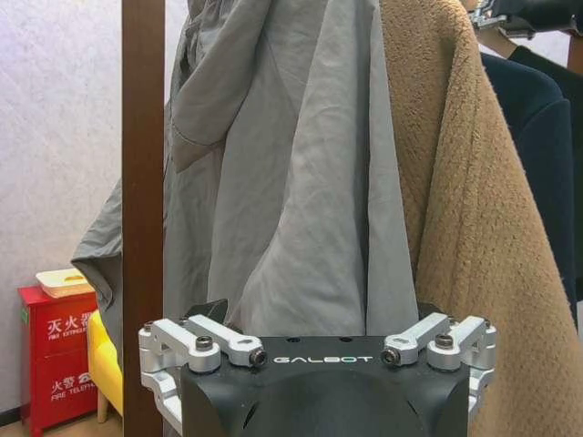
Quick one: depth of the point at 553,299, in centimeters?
19.4cm.
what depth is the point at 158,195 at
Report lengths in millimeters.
334mm.
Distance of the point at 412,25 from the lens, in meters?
0.229m.
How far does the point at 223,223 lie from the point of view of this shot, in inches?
11.0in.
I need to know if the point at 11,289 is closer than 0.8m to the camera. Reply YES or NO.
NO.
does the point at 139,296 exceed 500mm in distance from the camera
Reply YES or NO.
NO.
